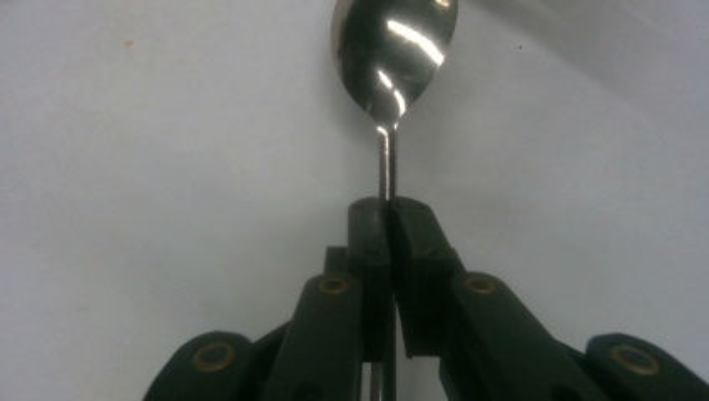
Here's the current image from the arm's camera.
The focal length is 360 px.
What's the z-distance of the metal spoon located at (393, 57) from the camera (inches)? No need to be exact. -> 3
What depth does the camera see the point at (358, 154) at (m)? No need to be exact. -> 0.12
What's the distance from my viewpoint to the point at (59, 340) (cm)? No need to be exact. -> 13
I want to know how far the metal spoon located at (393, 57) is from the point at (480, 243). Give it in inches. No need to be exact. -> 3
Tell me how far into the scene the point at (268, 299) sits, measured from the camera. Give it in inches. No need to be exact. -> 5
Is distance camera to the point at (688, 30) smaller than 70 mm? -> no
